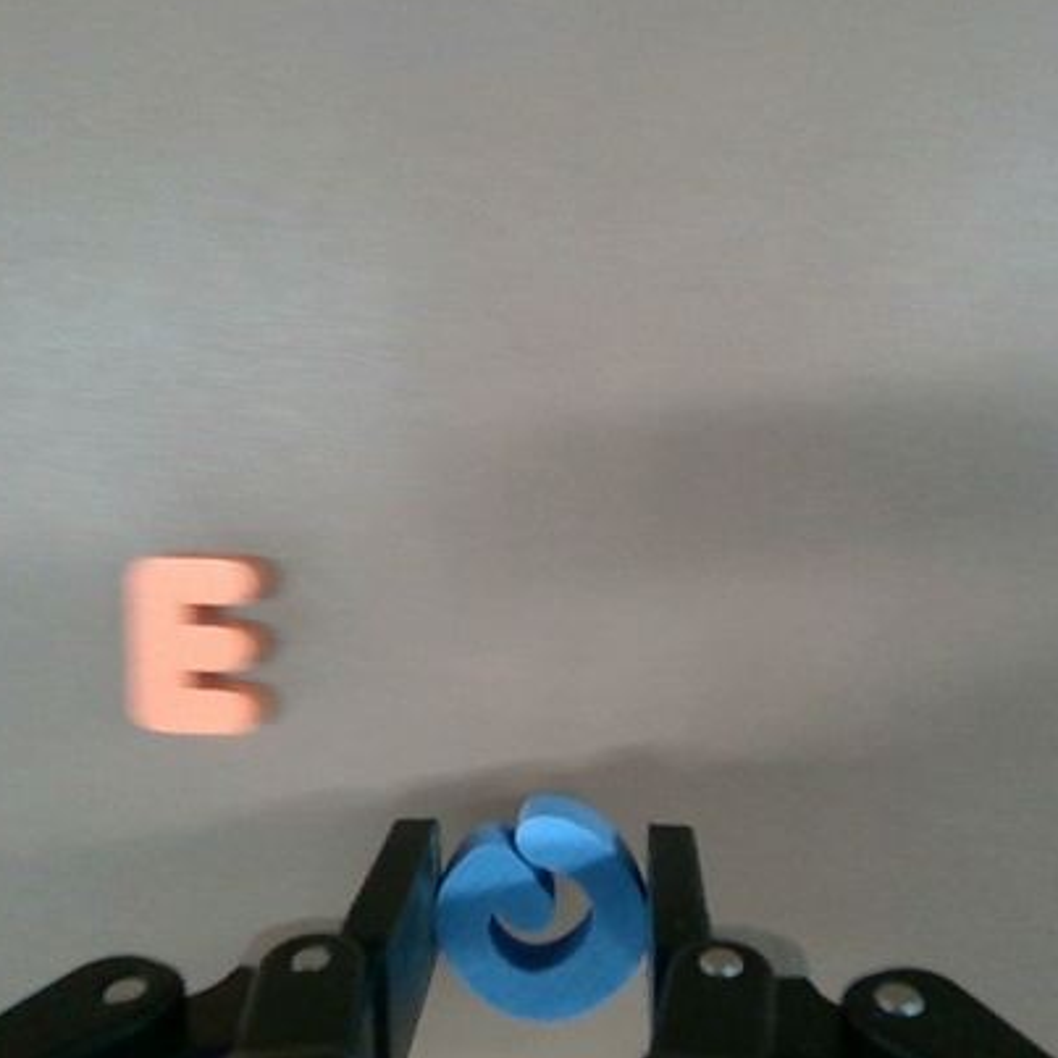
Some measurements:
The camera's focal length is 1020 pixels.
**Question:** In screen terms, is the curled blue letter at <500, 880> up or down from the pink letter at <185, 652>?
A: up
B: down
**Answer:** B

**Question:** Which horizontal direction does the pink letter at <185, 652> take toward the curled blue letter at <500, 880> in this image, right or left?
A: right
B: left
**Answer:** A

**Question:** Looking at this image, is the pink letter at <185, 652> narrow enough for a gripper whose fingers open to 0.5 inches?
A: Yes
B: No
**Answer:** B

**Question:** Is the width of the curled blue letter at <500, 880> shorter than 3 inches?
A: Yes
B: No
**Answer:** A

